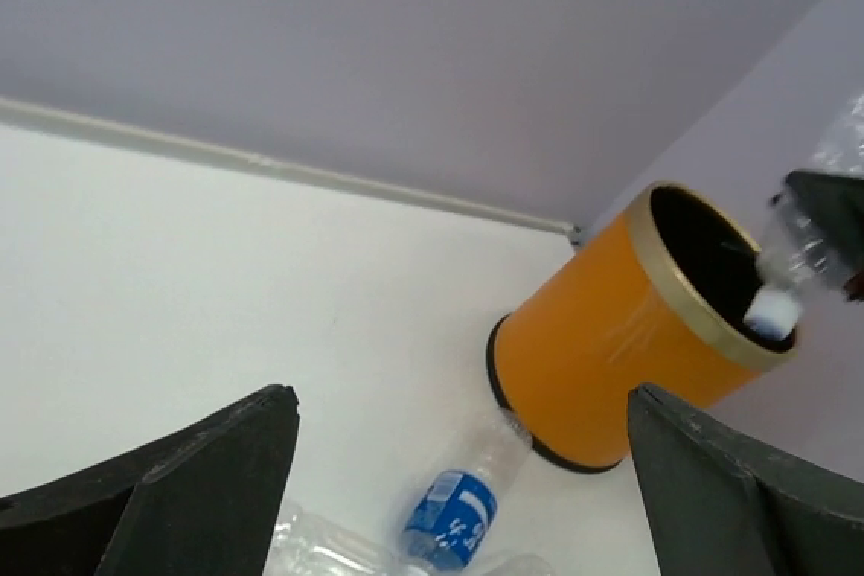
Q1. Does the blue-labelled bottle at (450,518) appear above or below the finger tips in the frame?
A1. below

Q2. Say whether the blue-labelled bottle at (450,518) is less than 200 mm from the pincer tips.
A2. no

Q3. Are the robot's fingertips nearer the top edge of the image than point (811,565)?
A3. yes

